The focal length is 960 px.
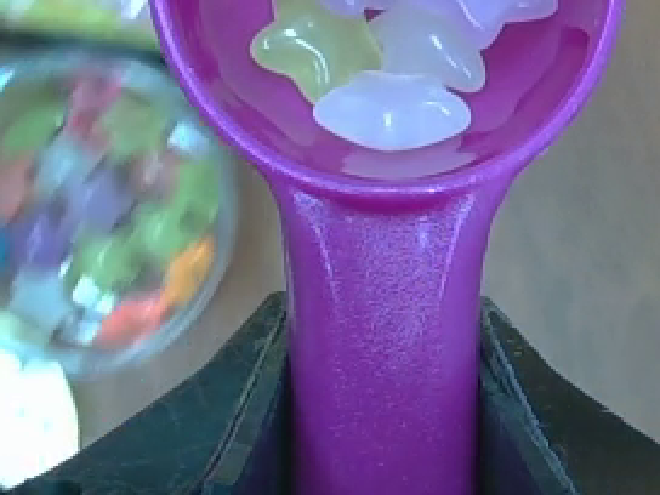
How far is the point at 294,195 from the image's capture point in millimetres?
107

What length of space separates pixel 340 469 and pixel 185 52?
5.0 centimetres

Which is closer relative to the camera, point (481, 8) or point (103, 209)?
point (481, 8)

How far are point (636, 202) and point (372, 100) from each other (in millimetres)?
223

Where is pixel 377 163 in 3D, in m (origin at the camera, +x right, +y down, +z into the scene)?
(0.005, -0.010, 0.108)

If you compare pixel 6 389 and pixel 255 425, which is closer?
pixel 255 425

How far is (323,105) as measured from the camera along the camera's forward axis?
0.113 meters

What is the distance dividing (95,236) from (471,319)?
0.203 m

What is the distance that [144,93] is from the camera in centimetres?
28.3

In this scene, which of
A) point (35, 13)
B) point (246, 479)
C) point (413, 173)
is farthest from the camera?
point (35, 13)

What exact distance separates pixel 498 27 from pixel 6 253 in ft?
0.702

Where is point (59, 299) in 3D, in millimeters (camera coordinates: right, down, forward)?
(-80, 15, 292)

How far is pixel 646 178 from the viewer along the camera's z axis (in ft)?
1.027

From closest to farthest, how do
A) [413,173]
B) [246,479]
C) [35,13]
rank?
[246,479]
[413,173]
[35,13]

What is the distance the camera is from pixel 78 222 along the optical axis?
0.294 metres

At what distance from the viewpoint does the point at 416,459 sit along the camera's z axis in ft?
0.358

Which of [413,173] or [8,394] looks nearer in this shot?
[413,173]

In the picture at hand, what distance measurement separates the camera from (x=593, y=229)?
0.312m

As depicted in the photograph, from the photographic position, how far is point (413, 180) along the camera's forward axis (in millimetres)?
105

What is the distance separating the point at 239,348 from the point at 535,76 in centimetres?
4.9

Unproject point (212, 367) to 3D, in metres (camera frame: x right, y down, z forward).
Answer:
(-0.014, 0.014, 0.113)

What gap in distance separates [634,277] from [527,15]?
218mm

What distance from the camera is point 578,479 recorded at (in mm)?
77
